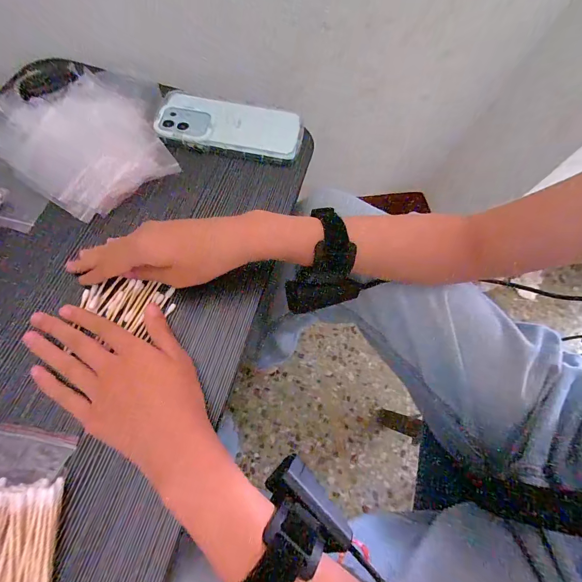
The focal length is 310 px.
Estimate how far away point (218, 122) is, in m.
0.361
